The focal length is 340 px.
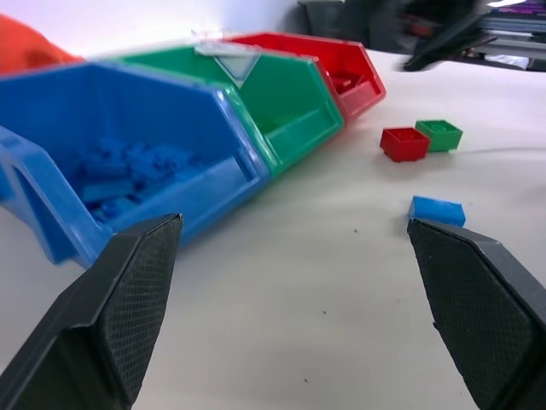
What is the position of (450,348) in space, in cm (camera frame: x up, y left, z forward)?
(-3.4, -4.1, 7.8)

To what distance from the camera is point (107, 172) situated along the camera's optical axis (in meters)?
0.254

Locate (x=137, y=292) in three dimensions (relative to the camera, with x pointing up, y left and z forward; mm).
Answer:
(-18, 28, 69)

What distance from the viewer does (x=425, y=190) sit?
267 millimetres

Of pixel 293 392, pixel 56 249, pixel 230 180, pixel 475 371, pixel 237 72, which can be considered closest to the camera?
pixel 475 371

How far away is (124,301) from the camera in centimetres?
6.4

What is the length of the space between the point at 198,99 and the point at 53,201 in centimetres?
10.9

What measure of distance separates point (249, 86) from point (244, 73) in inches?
0.53

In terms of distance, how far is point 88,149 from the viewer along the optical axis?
0.859 ft

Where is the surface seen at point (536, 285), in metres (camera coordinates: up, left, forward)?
(-0.015, -0.050, 0.064)

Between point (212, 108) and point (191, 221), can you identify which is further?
point (212, 108)

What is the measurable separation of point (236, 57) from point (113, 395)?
33.3 centimetres

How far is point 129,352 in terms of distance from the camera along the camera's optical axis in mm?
65

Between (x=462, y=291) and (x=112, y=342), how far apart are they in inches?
2.88

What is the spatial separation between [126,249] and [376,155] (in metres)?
0.282

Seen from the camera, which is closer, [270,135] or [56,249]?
[56,249]

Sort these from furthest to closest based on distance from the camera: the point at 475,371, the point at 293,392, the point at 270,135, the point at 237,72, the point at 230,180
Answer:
the point at 237,72, the point at 270,135, the point at 230,180, the point at 293,392, the point at 475,371

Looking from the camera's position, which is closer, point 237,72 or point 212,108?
point 212,108

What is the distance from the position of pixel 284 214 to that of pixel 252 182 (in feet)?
0.142

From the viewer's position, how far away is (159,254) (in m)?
0.083

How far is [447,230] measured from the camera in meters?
0.084

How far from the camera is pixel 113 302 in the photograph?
6.0cm

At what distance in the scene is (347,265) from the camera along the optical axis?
19.6 cm
